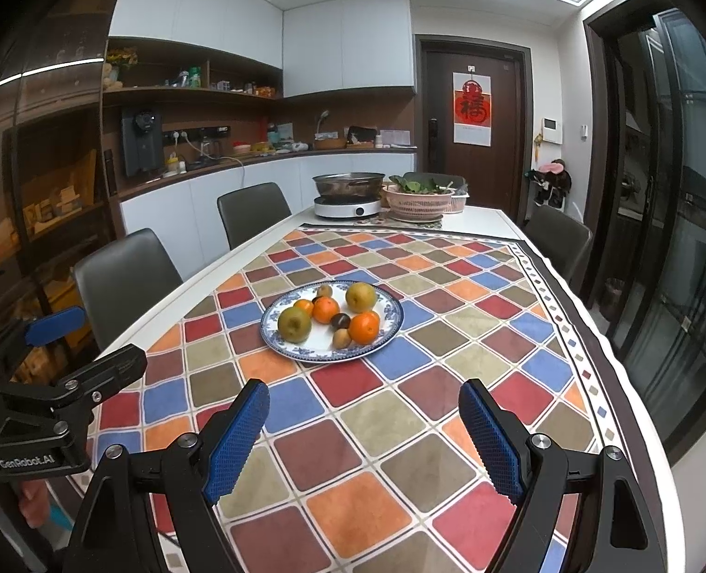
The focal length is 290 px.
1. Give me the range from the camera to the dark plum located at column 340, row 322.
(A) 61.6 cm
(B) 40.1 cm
B
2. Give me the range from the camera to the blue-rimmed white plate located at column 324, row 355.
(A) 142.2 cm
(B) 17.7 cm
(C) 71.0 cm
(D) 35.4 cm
D
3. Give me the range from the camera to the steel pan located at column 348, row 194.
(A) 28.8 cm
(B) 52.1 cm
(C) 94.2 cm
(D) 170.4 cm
C
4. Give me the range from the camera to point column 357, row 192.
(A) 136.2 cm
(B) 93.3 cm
B
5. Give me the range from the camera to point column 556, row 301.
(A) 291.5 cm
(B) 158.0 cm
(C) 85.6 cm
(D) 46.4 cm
D
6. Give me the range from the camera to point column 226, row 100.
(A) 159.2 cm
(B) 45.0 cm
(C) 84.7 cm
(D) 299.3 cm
A
